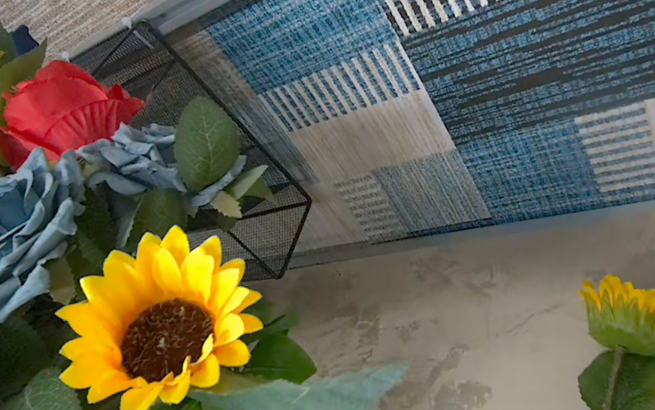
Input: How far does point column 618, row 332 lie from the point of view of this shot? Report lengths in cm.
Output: approximately 38.7 cm
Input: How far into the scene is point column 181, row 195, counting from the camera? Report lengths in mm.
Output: approximately 325 mm
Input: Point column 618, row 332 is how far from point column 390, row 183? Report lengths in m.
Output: approximately 0.341 m
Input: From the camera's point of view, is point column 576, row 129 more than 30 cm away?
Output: yep
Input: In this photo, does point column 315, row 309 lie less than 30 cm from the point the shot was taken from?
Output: nope
